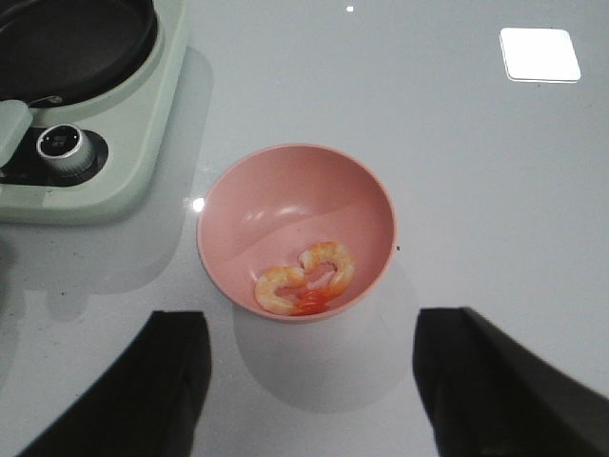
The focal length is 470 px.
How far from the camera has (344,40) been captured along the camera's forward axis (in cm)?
48.9

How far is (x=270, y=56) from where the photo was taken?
0.478 m

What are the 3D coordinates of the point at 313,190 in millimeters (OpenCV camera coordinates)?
(9, -21, 365)

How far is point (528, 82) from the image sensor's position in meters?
0.456

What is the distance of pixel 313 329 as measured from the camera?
0.339 m

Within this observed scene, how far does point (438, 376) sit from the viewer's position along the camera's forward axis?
9.7 cm

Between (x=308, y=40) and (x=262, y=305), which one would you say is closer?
(x=262, y=305)

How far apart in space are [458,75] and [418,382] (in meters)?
0.412

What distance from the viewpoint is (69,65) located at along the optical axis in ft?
1.269

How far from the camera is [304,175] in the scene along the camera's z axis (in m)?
0.359

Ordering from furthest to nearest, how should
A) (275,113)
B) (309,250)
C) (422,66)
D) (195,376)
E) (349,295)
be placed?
(422,66) → (275,113) → (309,250) → (349,295) → (195,376)

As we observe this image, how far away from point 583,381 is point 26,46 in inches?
19.86

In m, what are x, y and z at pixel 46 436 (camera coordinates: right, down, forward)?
(-0.040, 0.034, 0.073)

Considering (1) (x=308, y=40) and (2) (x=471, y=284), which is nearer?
(2) (x=471, y=284)

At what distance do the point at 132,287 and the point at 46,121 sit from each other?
0.468 ft

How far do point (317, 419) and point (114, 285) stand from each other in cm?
17.9

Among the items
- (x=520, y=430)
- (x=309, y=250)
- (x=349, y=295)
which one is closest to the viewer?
(x=520, y=430)

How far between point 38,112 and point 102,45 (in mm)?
81

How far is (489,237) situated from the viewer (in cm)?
37.3

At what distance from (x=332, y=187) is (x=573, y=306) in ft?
0.642

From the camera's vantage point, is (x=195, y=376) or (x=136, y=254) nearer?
(x=195, y=376)

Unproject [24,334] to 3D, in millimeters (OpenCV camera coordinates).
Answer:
(-200, 84, 340)

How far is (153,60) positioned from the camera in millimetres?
389
